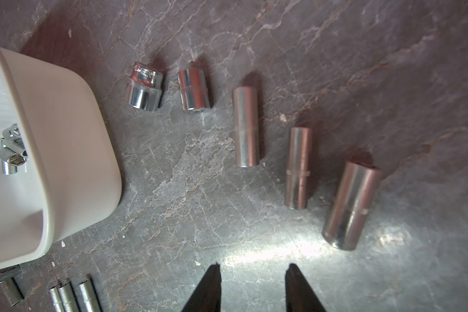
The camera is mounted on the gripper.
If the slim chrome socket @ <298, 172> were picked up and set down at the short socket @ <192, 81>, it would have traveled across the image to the left.
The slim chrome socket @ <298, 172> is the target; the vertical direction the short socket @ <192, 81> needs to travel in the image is down.
